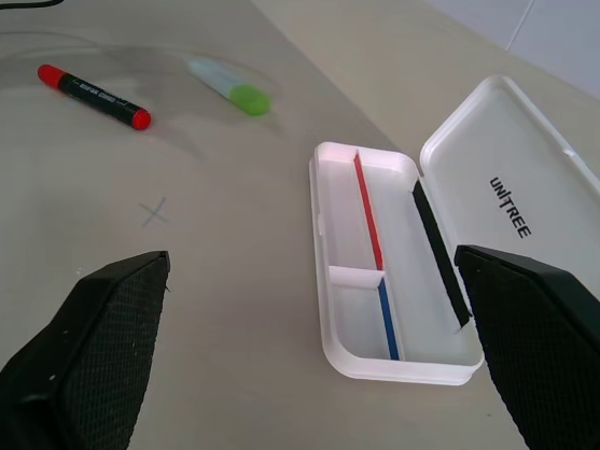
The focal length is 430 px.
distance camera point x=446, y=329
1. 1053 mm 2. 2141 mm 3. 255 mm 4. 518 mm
3. 255 mm
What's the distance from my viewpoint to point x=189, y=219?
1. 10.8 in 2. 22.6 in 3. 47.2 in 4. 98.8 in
1. 10.8 in
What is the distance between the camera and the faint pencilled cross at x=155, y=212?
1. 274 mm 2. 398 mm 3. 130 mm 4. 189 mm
1. 274 mm
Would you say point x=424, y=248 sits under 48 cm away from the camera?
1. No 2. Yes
2. Yes
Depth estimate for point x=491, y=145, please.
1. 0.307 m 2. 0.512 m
1. 0.307 m
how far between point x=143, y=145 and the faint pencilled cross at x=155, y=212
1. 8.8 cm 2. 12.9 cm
1. 8.8 cm
